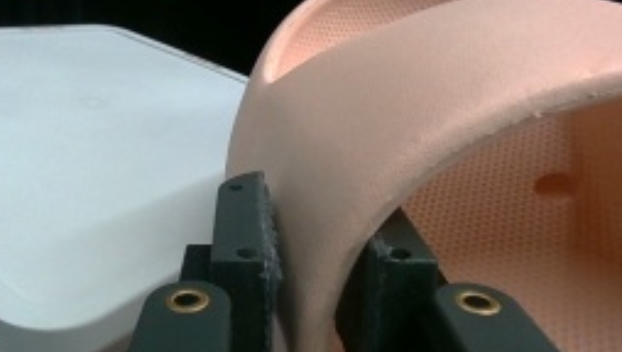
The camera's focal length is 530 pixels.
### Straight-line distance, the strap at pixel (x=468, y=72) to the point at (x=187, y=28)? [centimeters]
176.1 centimeters.

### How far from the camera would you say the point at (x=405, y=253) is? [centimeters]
7.7 centimeters.

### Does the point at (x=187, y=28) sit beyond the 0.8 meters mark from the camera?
Yes.

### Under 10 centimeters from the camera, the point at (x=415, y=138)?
Yes.

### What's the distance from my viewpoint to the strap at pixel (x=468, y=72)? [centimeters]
8.6 centimeters.

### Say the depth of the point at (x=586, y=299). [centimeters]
18.1 centimeters.

